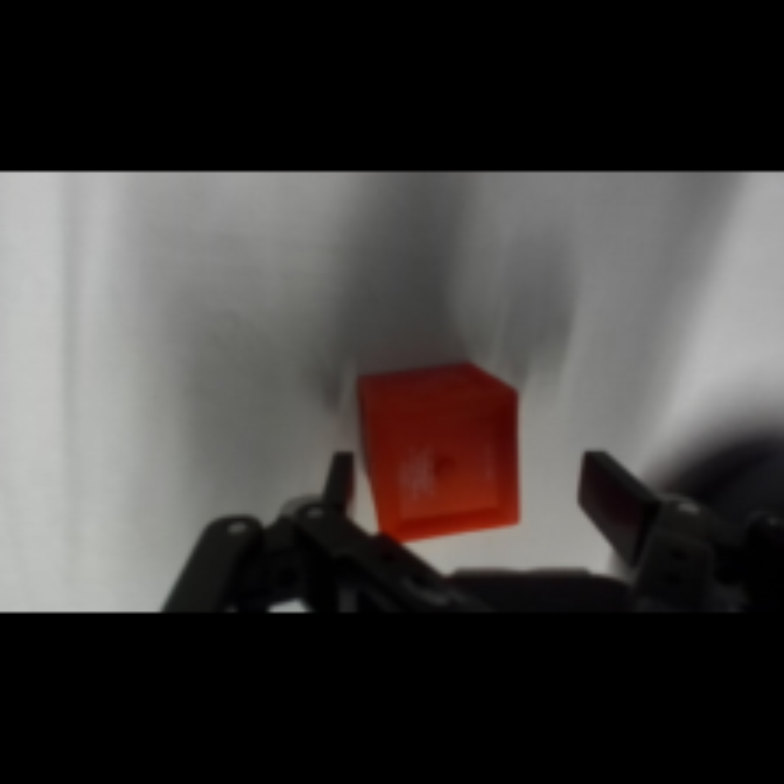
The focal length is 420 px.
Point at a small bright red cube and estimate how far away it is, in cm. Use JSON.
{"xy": [439, 449], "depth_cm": 15.2}
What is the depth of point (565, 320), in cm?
19.8
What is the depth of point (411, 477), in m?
0.153
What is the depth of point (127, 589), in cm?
20.8
